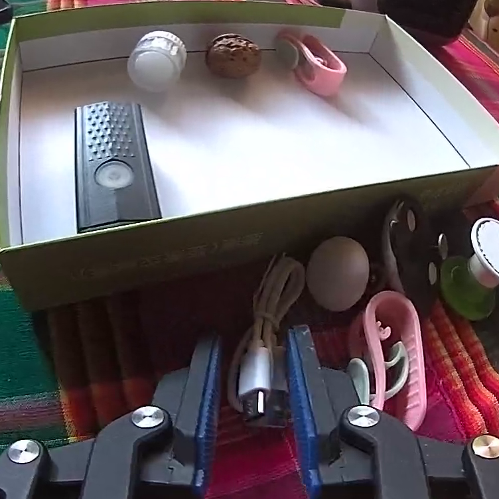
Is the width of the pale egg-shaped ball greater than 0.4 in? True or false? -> true
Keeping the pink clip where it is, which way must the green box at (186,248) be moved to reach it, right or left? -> right
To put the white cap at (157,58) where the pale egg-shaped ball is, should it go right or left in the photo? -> right
